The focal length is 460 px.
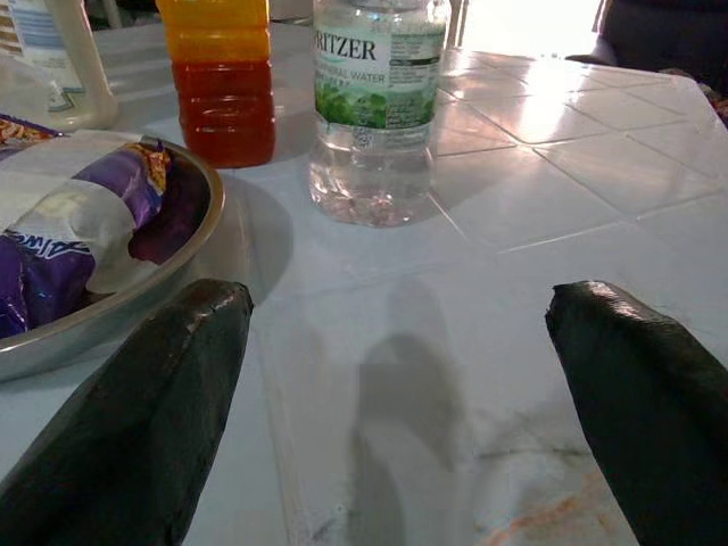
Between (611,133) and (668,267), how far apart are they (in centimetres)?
21.8

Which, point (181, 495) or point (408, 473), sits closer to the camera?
point (181, 495)

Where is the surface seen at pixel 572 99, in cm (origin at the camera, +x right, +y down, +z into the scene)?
(21.4, -17.7, 47.3)

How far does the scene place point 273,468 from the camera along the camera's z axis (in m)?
0.130

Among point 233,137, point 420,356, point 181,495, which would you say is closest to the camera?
point 181,495

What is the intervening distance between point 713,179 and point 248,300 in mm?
358

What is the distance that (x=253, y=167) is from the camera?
0.285 meters

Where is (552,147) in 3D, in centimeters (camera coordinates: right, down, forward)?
(14.7, -9.7, 36.0)

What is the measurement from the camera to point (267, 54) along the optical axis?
0.855ft

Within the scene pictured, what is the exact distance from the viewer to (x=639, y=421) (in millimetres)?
72

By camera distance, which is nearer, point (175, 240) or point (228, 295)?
point (228, 295)

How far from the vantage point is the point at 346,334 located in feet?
0.579

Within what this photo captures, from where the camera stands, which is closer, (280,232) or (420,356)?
(420,356)

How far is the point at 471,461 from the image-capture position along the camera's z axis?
0.138 metres

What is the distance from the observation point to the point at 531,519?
4.90 inches

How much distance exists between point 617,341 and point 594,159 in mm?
311

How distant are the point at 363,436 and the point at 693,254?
20.3 centimetres

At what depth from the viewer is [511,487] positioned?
13.2 cm

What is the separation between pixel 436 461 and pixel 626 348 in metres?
0.081

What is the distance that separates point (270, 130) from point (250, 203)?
0.068 m

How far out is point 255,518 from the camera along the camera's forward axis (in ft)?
0.386

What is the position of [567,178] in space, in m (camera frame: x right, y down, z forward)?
(0.137, -0.063, 0.312)

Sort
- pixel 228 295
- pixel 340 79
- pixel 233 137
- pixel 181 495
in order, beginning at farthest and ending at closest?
pixel 233 137, pixel 340 79, pixel 228 295, pixel 181 495
